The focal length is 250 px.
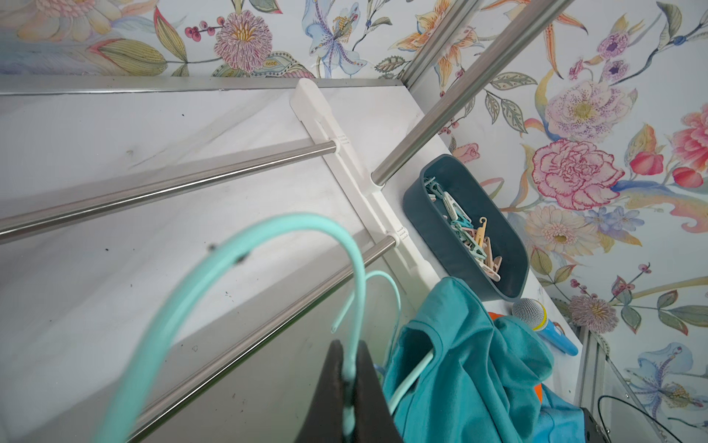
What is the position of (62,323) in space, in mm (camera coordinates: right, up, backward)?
(-217, -76, -187)

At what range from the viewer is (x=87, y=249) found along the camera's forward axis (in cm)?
21.1

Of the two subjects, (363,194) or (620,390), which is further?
(620,390)

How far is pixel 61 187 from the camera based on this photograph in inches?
8.65

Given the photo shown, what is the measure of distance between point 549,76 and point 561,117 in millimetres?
82

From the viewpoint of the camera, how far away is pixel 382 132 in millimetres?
509

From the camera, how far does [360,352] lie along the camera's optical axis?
0.285 ft

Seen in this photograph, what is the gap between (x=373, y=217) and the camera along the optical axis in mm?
357

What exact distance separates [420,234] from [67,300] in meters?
0.413

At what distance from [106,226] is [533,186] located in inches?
29.55

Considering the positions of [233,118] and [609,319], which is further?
[609,319]

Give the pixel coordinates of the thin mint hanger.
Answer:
(361, 306)

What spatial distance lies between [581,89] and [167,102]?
27.80 inches

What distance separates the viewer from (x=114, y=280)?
211 mm

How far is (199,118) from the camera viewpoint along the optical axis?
0.316 metres

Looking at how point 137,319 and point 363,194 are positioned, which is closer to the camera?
point 137,319

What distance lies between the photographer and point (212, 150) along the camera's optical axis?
0.307m

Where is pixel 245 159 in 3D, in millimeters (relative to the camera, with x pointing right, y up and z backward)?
(-137, 69, -324)
